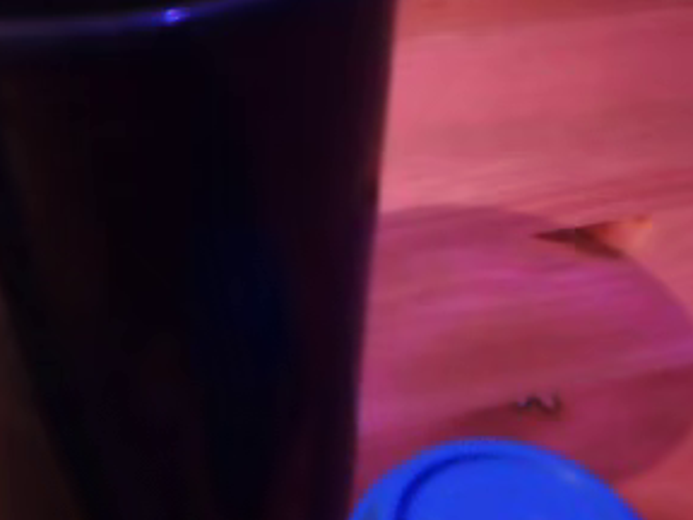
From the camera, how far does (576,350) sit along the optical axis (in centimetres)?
21.1

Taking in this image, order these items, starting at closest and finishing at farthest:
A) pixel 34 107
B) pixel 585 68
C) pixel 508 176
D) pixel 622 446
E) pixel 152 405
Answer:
pixel 34 107, pixel 152 405, pixel 622 446, pixel 508 176, pixel 585 68

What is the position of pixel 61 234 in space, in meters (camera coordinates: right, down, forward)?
(-0.027, -0.002, 0.102)

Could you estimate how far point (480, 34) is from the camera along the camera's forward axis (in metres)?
0.318

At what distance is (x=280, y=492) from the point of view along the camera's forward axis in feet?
0.465

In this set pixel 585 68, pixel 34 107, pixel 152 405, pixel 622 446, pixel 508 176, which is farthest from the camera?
pixel 585 68

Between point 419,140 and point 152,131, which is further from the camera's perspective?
point 419,140

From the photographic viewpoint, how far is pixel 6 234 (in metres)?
0.101

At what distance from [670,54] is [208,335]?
0.771 ft

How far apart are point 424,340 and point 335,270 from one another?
84mm

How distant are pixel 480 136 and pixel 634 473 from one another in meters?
0.111

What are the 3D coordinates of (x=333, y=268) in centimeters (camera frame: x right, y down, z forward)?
(-0.2, 0.1, 12.9)

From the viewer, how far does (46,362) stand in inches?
4.39

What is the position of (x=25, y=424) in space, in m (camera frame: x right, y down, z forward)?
(-0.035, 0.018, 0.117)

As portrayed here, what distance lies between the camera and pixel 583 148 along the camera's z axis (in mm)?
272

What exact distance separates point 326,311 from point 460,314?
90 mm

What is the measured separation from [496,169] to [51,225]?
172mm

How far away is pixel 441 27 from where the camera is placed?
0.320 meters

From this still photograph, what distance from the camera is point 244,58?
10.1cm

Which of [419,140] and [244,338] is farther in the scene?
[419,140]

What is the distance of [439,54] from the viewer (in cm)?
30.6

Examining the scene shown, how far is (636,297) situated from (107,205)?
0.149 meters

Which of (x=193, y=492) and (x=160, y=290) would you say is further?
(x=193, y=492)
